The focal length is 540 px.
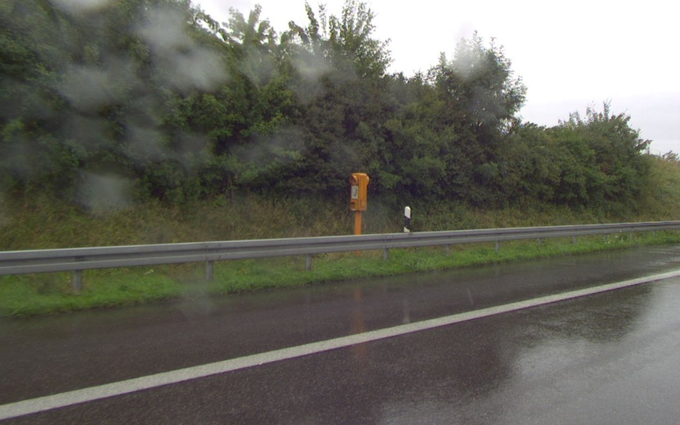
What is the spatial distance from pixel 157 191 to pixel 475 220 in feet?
33.9

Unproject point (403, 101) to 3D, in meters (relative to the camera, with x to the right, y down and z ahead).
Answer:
(2.12, -3.57, 17.71)

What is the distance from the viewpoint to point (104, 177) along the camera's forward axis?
1257 centimetres

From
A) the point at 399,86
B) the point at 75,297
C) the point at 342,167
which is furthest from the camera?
the point at 399,86

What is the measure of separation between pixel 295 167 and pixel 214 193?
7.36 feet

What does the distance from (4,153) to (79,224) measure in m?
2.03

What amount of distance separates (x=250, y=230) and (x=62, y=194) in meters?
4.20

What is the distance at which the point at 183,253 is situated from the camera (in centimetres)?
892

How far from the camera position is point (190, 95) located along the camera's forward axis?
12972 mm

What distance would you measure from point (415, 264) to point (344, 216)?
4.62 meters

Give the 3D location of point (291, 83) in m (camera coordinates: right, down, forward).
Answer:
(-1.34, -3.50, 15.12)

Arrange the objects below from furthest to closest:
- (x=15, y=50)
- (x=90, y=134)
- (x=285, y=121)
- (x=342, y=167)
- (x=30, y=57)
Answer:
(x=342, y=167) > (x=285, y=121) > (x=90, y=134) > (x=30, y=57) > (x=15, y=50)

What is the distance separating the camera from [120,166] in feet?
42.0

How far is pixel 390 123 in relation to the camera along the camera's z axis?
15.9 metres

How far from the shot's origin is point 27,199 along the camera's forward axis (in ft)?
37.9

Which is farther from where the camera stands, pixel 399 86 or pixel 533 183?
pixel 533 183

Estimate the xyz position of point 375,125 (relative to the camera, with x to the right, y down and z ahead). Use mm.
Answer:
(1129, -2649, 16828)

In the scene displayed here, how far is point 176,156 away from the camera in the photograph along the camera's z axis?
13556mm

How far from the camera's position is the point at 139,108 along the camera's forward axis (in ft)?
43.5

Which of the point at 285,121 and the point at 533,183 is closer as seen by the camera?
the point at 285,121

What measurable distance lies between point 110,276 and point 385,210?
26.6 feet

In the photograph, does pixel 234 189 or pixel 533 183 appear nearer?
pixel 234 189

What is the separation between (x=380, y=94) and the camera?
1601cm
